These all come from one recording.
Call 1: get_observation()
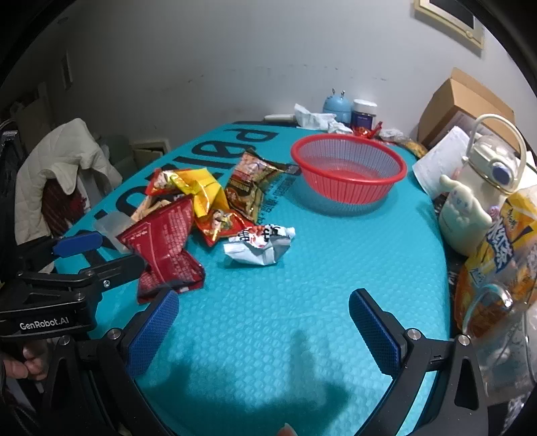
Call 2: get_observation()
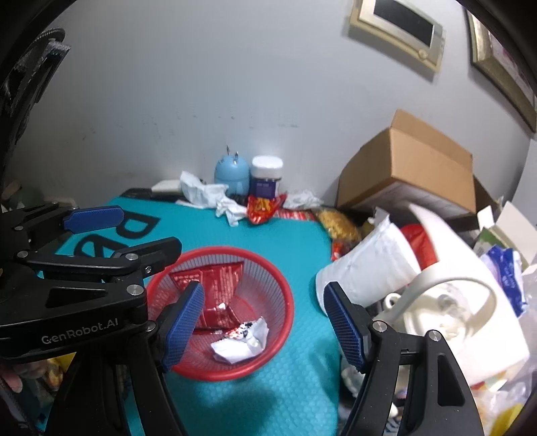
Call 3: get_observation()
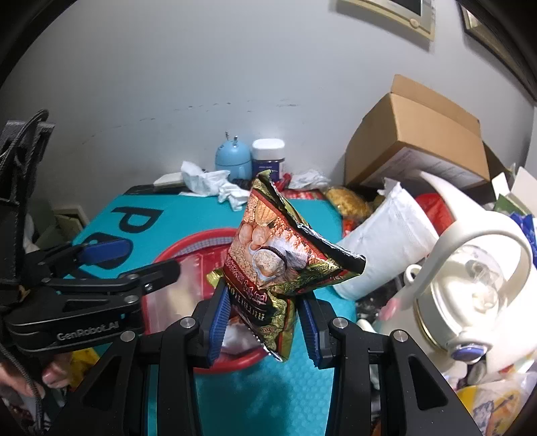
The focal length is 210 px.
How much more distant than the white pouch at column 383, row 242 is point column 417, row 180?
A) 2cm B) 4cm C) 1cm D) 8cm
D) 8cm
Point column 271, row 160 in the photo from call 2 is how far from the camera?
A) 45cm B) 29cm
A) 45cm
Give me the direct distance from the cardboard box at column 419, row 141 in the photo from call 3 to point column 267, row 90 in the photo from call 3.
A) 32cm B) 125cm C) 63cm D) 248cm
A) 32cm
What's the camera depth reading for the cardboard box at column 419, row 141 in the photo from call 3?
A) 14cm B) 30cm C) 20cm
C) 20cm
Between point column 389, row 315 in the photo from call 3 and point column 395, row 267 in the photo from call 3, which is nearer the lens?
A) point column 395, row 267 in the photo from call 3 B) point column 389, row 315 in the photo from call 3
B) point column 389, row 315 in the photo from call 3
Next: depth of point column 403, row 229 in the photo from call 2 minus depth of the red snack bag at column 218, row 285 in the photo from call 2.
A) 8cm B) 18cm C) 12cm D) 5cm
D) 5cm
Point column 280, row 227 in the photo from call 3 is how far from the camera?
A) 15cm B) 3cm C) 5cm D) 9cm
D) 9cm
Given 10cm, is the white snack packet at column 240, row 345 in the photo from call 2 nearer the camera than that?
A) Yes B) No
B) No
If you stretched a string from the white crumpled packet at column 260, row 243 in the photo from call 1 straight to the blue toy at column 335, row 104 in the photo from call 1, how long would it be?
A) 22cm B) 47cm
B) 47cm
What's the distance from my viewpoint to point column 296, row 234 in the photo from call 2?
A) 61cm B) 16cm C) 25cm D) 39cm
D) 39cm
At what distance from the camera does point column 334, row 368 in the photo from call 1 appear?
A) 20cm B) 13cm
B) 13cm
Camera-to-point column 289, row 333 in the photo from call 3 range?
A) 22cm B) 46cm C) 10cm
C) 10cm
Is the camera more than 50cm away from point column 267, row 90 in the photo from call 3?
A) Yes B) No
B) No
